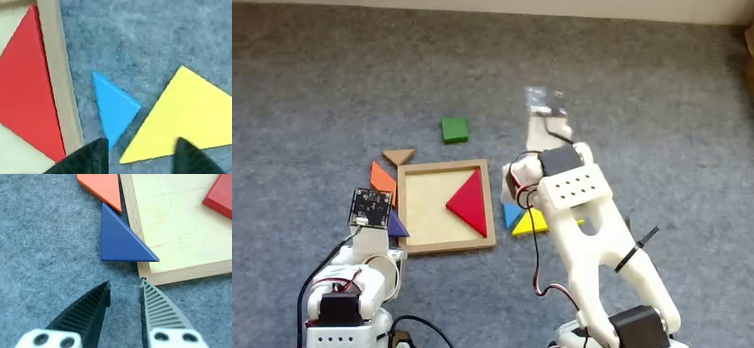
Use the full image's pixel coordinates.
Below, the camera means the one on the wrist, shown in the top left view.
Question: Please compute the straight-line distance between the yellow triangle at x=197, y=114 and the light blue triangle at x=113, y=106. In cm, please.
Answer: 5

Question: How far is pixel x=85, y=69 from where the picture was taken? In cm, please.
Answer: 18

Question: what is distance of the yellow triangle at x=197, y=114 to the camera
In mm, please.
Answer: 165

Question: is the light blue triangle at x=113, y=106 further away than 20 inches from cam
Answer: no

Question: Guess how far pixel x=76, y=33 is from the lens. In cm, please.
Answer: 18

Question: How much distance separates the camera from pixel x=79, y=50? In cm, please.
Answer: 18

